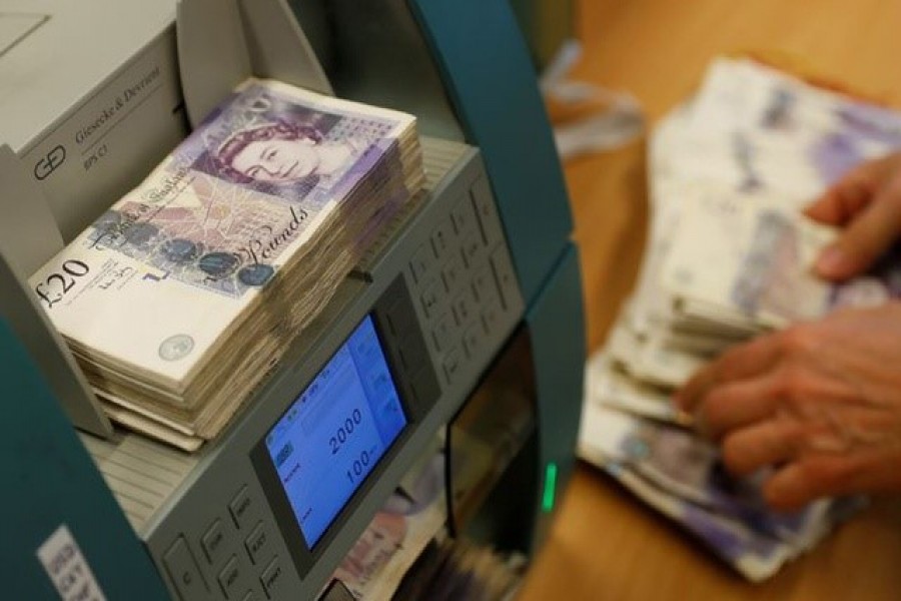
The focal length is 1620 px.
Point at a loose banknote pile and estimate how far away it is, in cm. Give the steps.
Location: (225, 254)
Edges: (93, 387), (375, 107)
Size in the image = √((375 - 93)² + (387 - 107)²) = 397 px
Actual size ≈ 14.2 cm
Depth = focal length × actual size / size in the image = 1620 × 14.2 / 397 = 57.9 cm
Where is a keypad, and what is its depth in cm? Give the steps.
Location: (464, 281)
Edges: (449, 382), (480, 177)
Size in the image = √((480 - 449)² + (382 - 177)²) = 207 px
Actual size ≈ 8.5 cm
Depth = focal length × actual size / size in the image = 1620 × 8.5 / 207 = 66.5 cm
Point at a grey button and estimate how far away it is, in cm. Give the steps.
Location: (503, 272)
Edges: (499, 245), (507, 305)
Size in the image = √((507 - 499)² + (305 - 245)²) = 61 px
Actual size ≈ 2.6 cm
Depth = focal length × actual size / size in the image = 1620 × 2.6 / 61 = 69.0 cm
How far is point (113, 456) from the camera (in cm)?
56.1
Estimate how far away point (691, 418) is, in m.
0.920
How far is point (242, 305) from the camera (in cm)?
55.5
